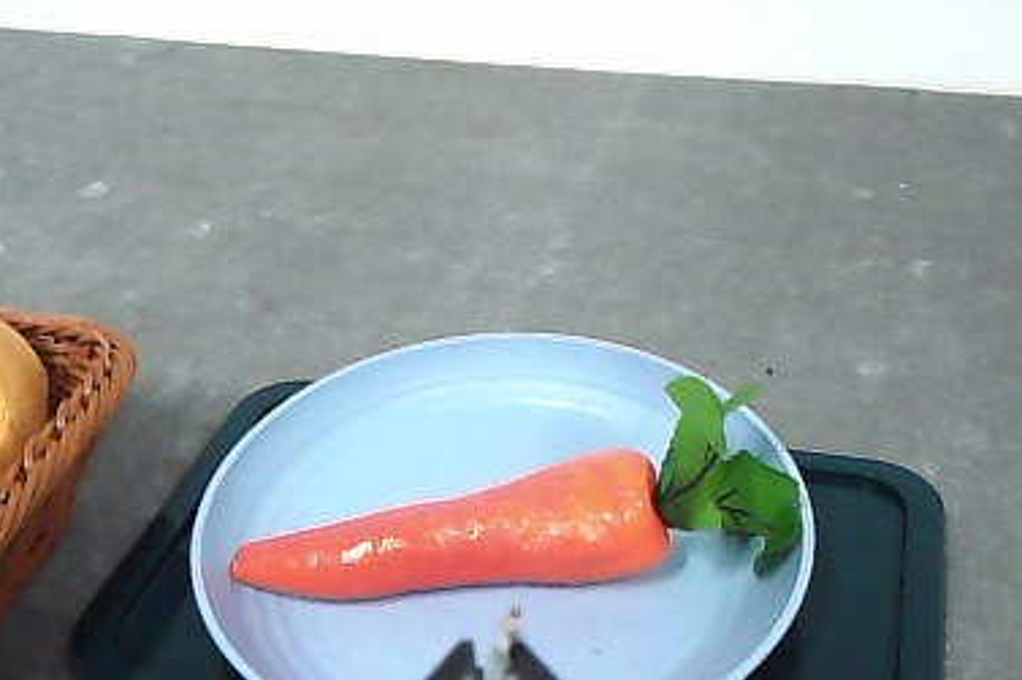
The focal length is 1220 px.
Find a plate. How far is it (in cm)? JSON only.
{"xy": [445, 415], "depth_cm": 45.6}
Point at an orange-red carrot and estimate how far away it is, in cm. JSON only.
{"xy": [578, 521], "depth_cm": 37.7}
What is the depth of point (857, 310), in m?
0.528
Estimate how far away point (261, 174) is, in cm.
66.1
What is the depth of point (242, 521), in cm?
40.8
